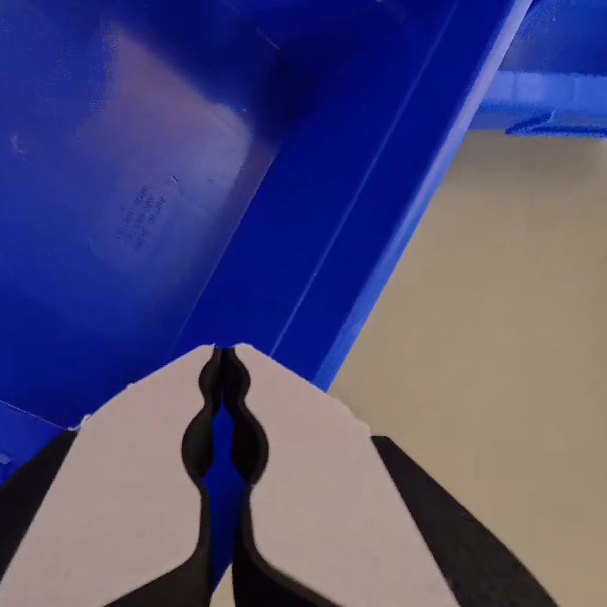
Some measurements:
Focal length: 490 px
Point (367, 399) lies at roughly 26.3 cm from the camera.
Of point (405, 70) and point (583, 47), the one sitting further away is point (583, 47).
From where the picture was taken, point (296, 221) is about 18.2 cm away.
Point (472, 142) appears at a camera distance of 28.8 cm.
